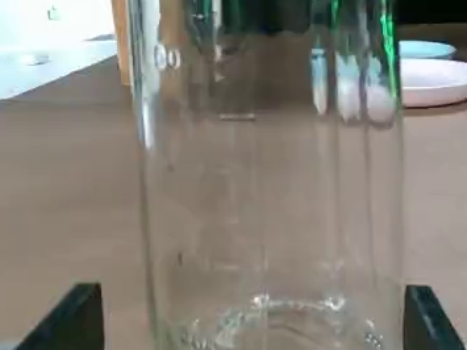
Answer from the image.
how much do we translate the arm in the plane perpendicular to the gripper's axis to target the jar at [267, 78]
Answer: Right: 5 mm, up: 66 mm.
Which way and how far, horizontally and vertically, to line the fingers up with the white plate at [459, 86]?
Answer: Right: 175 mm, up: 45 mm.
Forward gap along the tool axis between gripper tips and the white plate at [459, 86]?
Answer: 354 mm.
